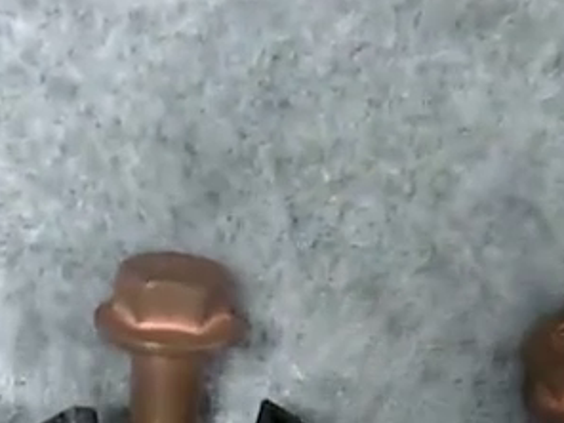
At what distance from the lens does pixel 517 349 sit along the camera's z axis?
139 mm

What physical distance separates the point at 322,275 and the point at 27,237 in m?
0.044

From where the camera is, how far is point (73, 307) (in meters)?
0.124

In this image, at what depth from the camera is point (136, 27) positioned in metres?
0.120

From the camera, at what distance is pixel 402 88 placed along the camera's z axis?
0.423 feet

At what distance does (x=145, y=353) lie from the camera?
12.2 centimetres

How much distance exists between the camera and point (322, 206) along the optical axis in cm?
12.9

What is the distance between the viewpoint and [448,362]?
137 mm

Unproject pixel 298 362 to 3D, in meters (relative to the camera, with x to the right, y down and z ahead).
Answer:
(0.003, 0.023, 0.132)

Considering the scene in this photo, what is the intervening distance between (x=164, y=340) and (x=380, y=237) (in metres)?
0.035

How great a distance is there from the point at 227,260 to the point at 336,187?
0.019m

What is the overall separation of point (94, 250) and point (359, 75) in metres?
0.045

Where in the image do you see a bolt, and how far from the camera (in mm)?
[162,399], 124 mm

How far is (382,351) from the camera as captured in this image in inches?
5.30

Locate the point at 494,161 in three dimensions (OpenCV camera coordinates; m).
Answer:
(0.030, -0.007, 0.133)
